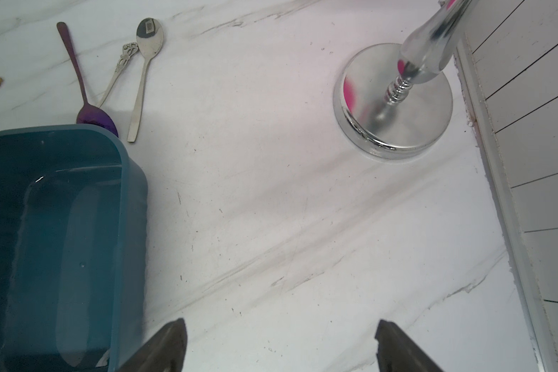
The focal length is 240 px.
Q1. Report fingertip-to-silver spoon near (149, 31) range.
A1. roughly 39.0 cm

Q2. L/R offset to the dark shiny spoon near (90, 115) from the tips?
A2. 23.0 cm left

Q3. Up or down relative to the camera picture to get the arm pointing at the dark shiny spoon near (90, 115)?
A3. up

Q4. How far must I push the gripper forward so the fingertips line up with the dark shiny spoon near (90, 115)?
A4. roughly 23.2 cm

